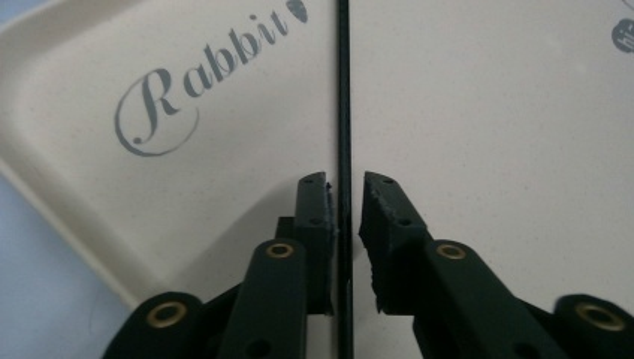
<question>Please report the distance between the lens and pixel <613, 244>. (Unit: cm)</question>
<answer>About 13.7 centimetres.</answer>
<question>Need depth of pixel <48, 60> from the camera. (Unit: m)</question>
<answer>About 0.121 metres.</answer>
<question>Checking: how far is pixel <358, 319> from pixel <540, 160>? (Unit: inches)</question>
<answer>About 4.3 inches.</answer>
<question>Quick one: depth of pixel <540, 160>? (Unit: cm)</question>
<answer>About 14.7 centimetres.</answer>
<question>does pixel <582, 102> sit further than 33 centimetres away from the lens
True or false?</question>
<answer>False.</answer>
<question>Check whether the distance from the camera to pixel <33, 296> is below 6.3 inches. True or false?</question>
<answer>True.</answer>
